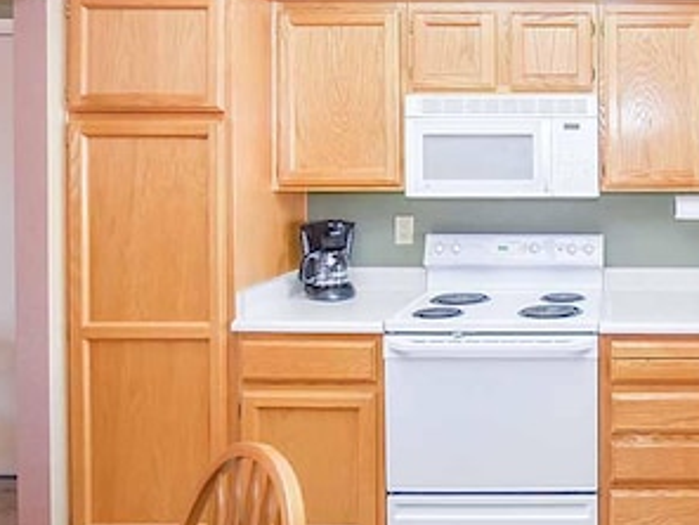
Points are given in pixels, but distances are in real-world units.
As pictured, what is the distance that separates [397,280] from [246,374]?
2.94ft

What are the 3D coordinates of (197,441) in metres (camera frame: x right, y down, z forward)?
(-0.51, 0.60, 3.48)

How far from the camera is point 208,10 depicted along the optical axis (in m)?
3.40

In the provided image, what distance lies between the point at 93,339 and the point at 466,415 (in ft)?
4.16

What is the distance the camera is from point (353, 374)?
3.44 meters

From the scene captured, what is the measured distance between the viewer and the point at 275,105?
12.4 feet

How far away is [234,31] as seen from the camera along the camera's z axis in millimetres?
3412

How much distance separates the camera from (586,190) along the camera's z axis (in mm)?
3704

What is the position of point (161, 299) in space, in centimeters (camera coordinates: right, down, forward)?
(-62, 12, 346)

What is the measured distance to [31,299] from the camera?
11.3 feet

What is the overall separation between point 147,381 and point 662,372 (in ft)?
5.63

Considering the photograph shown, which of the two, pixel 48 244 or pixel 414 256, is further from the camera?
pixel 414 256

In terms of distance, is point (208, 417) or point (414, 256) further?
point (414, 256)

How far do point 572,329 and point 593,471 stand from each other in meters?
0.49

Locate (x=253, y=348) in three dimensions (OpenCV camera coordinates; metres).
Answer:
(-0.32, 0.29, 3.46)

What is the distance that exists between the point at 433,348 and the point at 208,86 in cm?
112

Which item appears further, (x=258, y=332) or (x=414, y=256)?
(x=414, y=256)

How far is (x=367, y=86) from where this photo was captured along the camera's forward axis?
375 centimetres

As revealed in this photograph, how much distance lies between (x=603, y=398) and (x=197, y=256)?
1427 millimetres

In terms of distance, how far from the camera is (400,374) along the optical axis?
3.40m

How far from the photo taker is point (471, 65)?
3727mm
